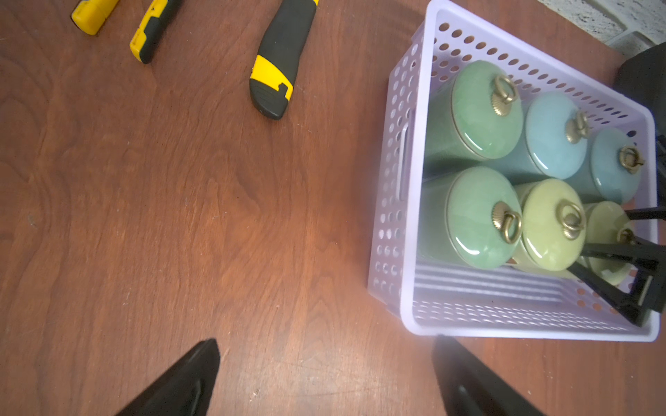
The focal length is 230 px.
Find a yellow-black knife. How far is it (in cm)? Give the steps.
Pixel: (281, 61)
Edges: (258, 49), (299, 60)
Span in pixels = sqrt((299 - 258)**2 + (60 - 49)**2) = 42 px
Real span ~ 3.7 cm
Depth = focal length * real span / span in pixels = 230 * 3.7 / 42 = 20.3 cm
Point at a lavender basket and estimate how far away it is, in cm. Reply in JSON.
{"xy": [407, 180], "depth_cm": 18.0}
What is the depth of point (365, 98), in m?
0.260
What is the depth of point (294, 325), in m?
0.222
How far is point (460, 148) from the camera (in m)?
0.201
